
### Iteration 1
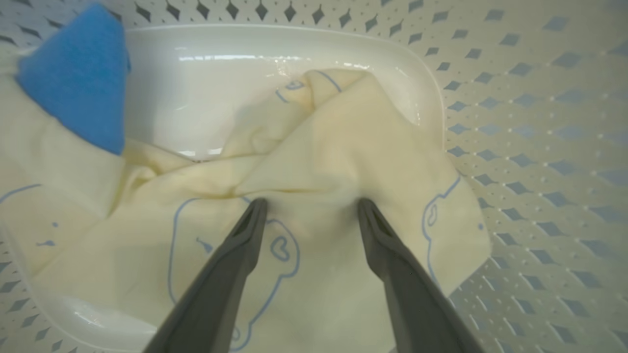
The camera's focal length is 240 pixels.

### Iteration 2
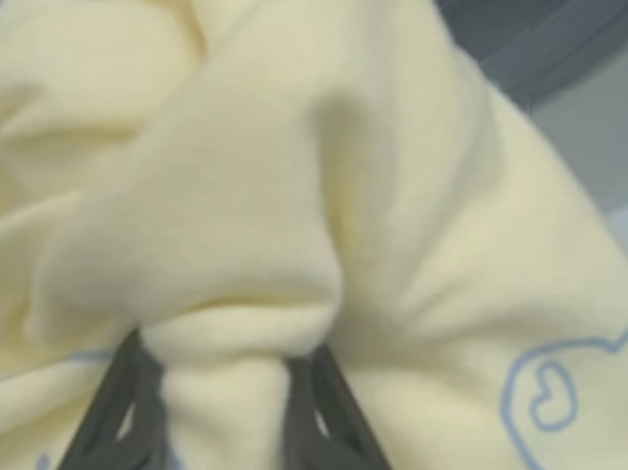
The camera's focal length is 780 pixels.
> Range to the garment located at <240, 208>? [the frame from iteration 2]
3.2 inches
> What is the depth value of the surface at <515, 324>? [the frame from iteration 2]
3.8 inches

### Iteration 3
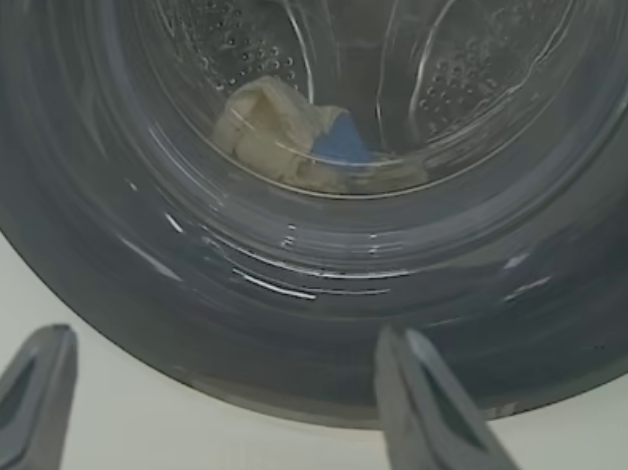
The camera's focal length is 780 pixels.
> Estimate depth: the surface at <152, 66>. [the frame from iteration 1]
5.0 inches
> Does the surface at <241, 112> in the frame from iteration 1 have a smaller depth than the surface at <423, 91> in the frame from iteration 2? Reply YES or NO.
NO
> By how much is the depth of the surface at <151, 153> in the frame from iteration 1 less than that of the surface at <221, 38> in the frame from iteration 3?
14.6 inches
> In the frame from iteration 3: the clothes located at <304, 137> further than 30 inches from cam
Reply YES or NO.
NO
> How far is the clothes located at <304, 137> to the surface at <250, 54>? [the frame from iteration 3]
2.9 inches
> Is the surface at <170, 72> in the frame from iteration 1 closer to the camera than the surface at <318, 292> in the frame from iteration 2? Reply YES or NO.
NO
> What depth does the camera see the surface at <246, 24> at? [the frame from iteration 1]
4.7 inches
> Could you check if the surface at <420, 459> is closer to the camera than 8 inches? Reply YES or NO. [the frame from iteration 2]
YES
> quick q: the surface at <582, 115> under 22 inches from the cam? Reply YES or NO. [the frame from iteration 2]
YES
